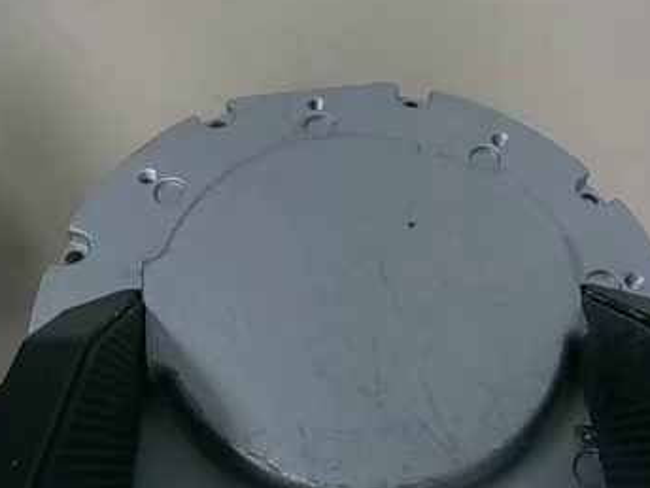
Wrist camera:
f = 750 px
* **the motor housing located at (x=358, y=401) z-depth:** 89 mm
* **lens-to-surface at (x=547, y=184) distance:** 115 mm
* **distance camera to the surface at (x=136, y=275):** 103 mm
